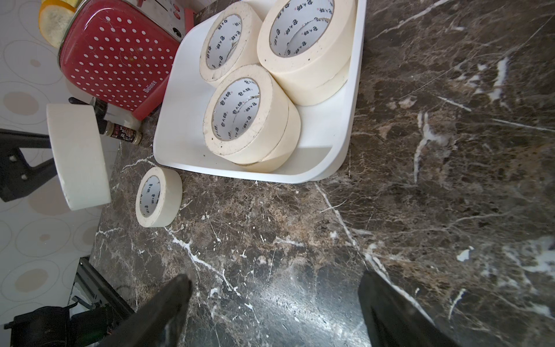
To push the art tape roll near column 160, row 187 out of the shot without it ever being centred, should the camera turn right or left? Answer: Right
Would the test x > width / 2 evaluate to true for the art tape roll near column 160, row 187? Answer: No
